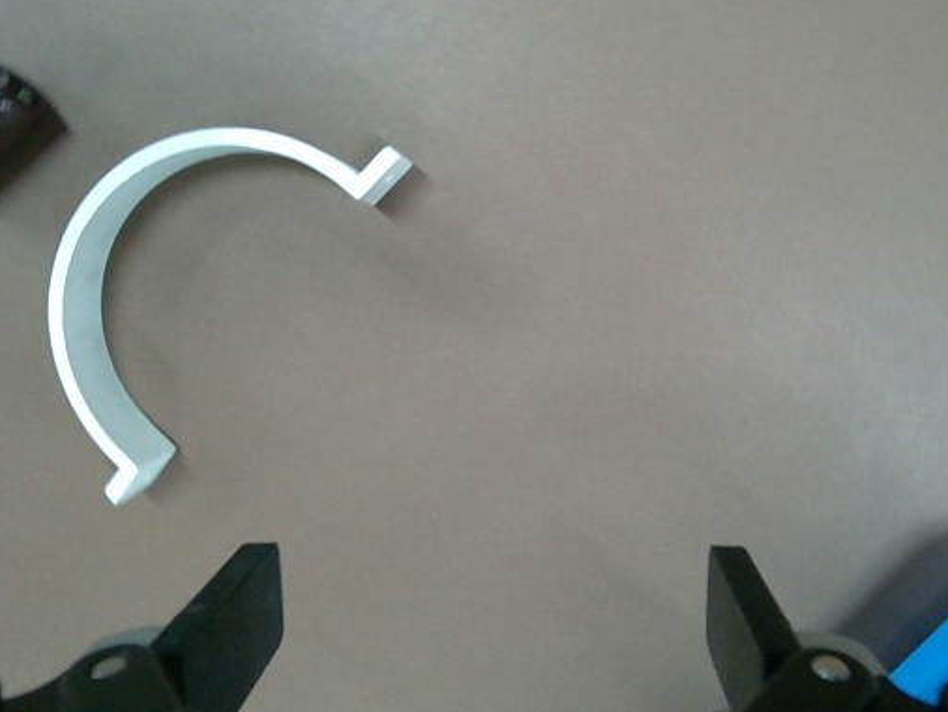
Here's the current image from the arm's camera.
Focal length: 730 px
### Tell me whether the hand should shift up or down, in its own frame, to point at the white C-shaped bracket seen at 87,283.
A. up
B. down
A. up

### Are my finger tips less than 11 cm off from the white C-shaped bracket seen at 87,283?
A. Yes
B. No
B. No

